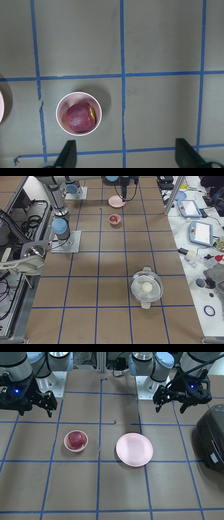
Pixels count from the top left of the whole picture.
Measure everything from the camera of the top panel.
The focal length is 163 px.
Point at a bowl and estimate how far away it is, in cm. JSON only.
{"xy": [62, 105], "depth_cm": 43.6}
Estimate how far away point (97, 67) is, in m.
0.463
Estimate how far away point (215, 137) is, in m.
0.513
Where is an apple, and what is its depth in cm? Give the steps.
Location: (81, 117)
Opposite edges: (66, 120), (95, 114)
Apparent size = sqrt((95 - 66)**2 + (120 - 114)**2) = 30 px
Real size ~ 7.6 cm
Depth = focal length * real size / apparent size = 163 * 7.6 / 30 = 41.3 cm
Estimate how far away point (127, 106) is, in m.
0.484
